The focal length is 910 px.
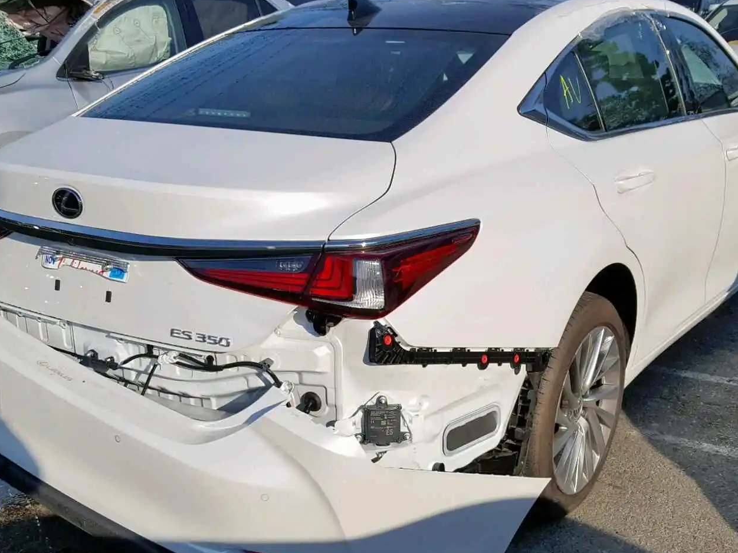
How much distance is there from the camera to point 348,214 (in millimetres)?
2278

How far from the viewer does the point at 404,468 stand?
2.30 meters

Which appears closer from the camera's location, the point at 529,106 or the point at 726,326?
the point at 529,106

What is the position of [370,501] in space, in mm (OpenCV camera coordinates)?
(3, 556, 2232)

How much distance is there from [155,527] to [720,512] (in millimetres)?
2027

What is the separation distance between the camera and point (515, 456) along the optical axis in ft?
9.00

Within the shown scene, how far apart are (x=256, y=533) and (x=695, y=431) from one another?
2.33 meters

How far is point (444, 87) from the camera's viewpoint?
283 cm

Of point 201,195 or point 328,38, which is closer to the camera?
point 201,195

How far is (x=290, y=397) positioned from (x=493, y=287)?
0.62 meters

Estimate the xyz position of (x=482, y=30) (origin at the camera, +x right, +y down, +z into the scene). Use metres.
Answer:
(0.39, -0.85, 3.14)

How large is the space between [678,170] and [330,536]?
6.85 ft

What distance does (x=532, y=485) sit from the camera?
259 centimetres

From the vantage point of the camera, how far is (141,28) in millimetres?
6418

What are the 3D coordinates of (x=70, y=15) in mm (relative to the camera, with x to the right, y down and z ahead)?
(-2178, -1904, 6651)

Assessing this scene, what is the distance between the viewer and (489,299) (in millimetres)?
2432

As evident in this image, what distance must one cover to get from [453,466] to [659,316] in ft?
4.93

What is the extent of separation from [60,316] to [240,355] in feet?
1.98

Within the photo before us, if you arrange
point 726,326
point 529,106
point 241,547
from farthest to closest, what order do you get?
point 726,326
point 529,106
point 241,547

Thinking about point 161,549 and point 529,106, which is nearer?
point 161,549

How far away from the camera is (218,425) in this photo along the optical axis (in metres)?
2.30

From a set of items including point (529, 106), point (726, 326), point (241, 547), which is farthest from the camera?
point (726, 326)

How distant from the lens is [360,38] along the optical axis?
332cm
